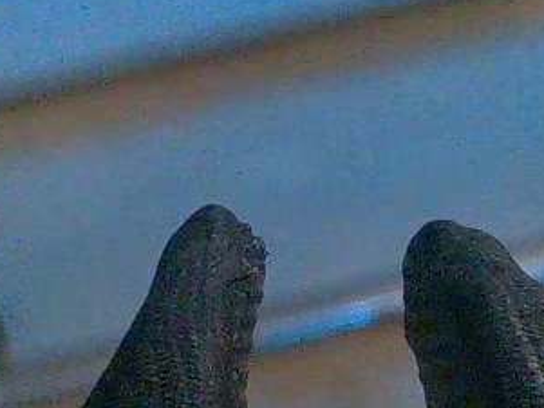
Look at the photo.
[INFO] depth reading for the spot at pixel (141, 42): 13 cm
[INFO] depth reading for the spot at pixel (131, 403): 6 cm
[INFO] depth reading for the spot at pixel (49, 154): 14 cm
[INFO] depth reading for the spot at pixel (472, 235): 9 cm
